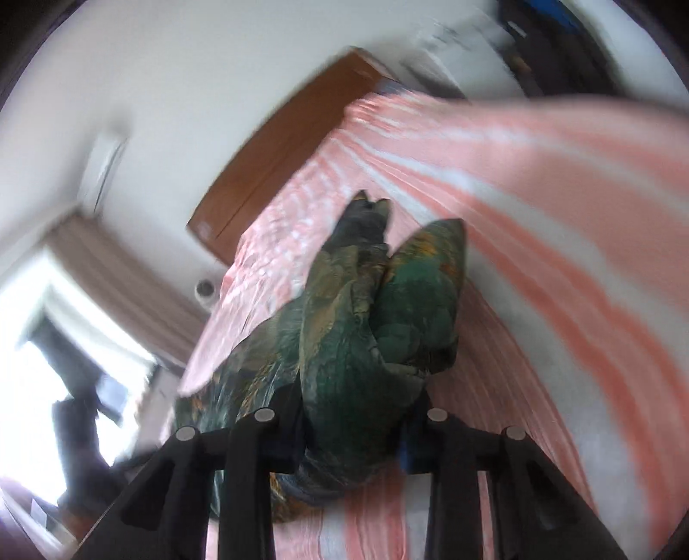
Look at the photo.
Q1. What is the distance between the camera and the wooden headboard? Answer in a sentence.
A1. The distance between the camera and the wooden headboard comes out to 148.6 centimetres.

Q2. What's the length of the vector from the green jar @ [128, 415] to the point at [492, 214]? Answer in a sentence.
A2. This image doesn't seem to have a green jar in it.

